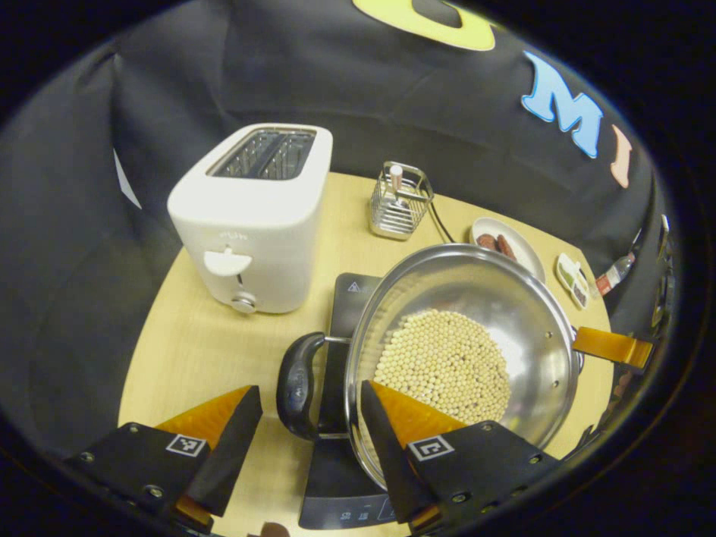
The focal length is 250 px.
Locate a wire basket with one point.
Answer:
[399, 198]

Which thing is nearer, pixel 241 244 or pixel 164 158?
pixel 241 244

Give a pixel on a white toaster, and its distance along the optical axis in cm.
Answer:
[251, 217], 14.6 cm

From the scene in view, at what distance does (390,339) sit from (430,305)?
0.065 m

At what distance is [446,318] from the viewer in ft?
0.854

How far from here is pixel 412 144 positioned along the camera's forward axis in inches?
18.63

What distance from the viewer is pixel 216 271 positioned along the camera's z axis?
0.156 meters

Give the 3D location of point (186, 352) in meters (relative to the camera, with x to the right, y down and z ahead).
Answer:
(-0.189, 0.109, 0.207)

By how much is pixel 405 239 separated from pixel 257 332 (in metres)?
0.289

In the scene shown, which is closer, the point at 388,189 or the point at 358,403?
the point at 358,403

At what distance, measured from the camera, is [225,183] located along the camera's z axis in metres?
0.158

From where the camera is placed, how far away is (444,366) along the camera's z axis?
22.2 cm

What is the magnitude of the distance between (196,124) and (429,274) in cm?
57.2

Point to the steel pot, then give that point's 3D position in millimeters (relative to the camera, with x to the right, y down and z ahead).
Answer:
(460, 285), at (119, 21, 262)

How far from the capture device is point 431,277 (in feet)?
0.801

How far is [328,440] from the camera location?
0.160 m

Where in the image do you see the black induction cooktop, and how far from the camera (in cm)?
(350, 296), 26.3 cm

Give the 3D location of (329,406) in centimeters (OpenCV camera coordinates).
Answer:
(-2.0, 14.0, 18.3)

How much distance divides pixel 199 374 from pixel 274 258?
0.574 ft

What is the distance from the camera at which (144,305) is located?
18.01 inches

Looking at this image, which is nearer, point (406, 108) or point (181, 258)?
point (181, 258)
